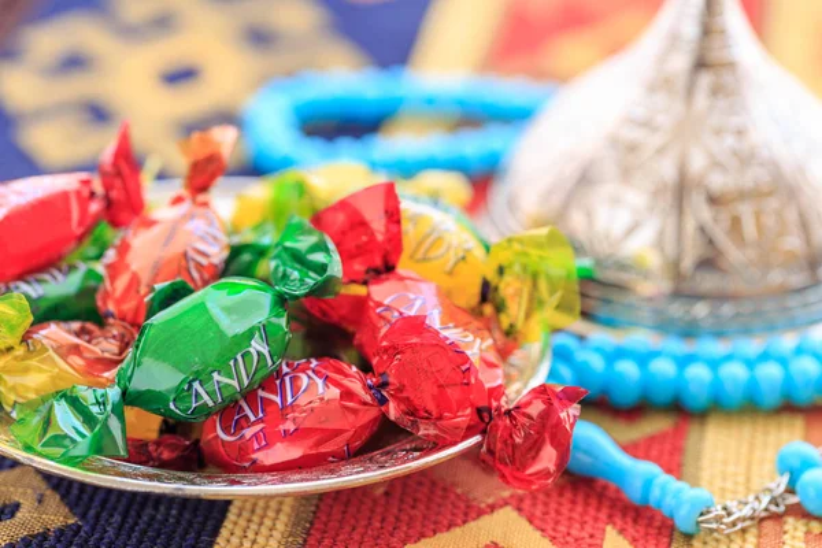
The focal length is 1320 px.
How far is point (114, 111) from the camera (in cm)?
37.2
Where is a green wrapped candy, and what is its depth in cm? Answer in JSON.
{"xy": [191, 352], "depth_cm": 19.3}
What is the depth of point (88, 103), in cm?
37.4
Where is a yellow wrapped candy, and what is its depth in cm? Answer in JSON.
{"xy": [333, 189], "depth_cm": 24.5}
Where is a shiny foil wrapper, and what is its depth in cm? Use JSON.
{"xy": [171, 236], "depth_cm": 21.9}
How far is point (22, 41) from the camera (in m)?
0.402
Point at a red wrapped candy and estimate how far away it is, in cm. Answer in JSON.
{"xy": [437, 352], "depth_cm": 19.4}
